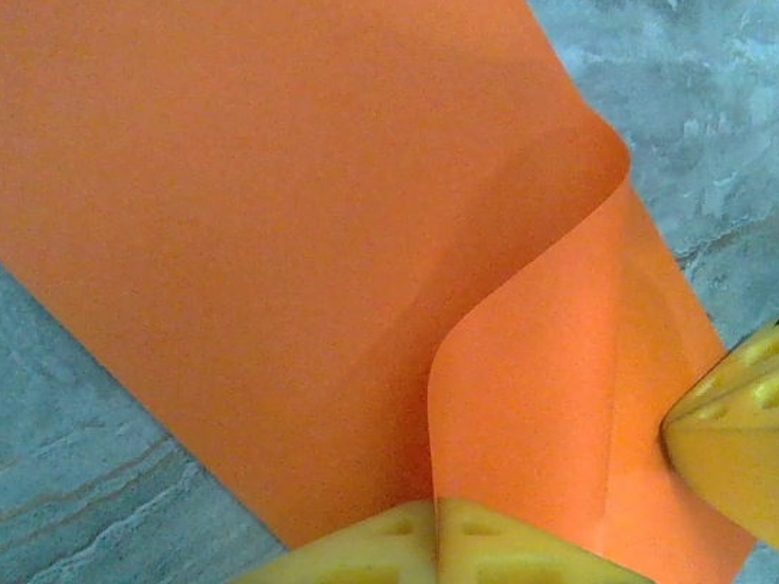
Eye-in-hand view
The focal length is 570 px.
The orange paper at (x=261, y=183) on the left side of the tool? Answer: Yes
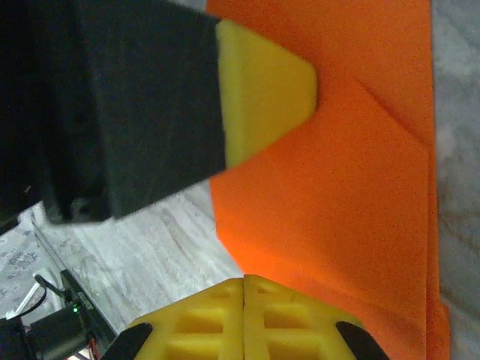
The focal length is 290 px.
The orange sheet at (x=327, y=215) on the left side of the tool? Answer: No
